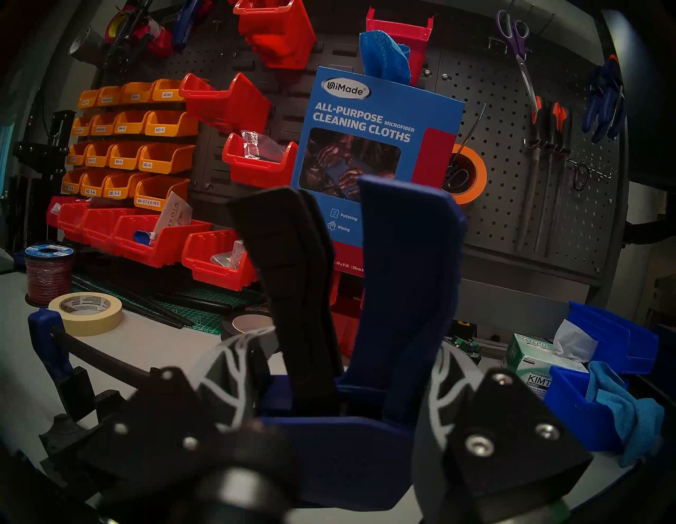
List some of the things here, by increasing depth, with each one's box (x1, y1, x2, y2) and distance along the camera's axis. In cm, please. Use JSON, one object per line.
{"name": "blue microfiber cloth", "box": [360, 30, 411, 85], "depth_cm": 28.9}
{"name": "red plastic bin", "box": [366, 8, 433, 86], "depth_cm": 33.5}
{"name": "beige masking tape roll", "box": [49, 292, 123, 336], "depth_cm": 34.9}
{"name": "green white tissue box", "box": [503, 334, 588, 399], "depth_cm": 35.8}
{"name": "red plastic bin", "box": [233, 0, 316, 70], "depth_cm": 36.5}
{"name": "red plastic bin", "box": [222, 133, 298, 188], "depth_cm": 37.6}
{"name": "red plastic bin", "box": [182, 229, 258, 291], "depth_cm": 40.1}
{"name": "red plastic bin", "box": [179, 73, 271, 133], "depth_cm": 41.3}
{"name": "red plastic bin", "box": [112, 215, 212, 268], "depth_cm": 41.4}
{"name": "red plastic bin", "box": [81, 208, 140, 256], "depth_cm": 43.5}
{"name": "orange plastic bin", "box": [139, 143, 195, 174], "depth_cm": 52.7}
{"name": "orange plastic bin", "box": [102, 171, 152, 199], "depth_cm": 53.7}

